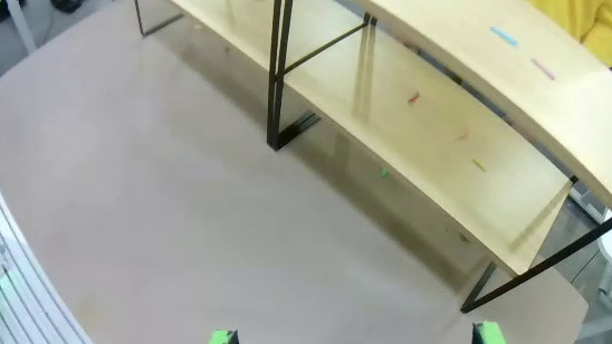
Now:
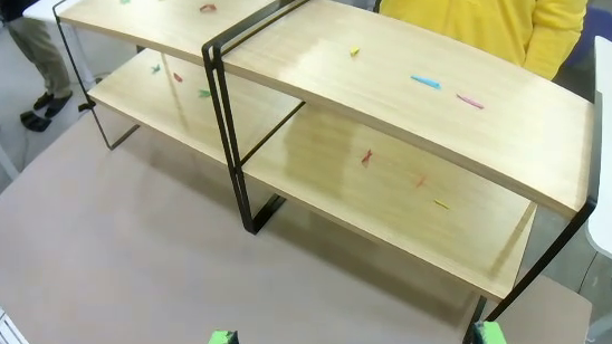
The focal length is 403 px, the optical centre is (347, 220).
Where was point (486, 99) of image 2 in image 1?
[558, 72]
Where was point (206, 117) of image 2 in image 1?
[254, 19]
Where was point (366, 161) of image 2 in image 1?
[412, 102]
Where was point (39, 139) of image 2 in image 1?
[65, 19]
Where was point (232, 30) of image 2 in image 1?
out of view
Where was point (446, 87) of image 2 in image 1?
[522, 48]
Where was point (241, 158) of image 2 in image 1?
[286, 66]
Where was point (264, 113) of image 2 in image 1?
[316, 28]
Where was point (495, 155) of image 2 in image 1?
[559, 127]
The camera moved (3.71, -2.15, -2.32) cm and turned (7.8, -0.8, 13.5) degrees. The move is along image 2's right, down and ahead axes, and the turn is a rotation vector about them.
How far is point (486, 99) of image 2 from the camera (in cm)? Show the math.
In image 1: (558, 72)
Lens distortion: too large to triangulate
Depth ≈ 39.0 cm
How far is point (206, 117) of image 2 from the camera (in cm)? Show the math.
In image 1: (254, 19)
Lens distortion: too large to triangulate
Depth ≈ 60.8 cm
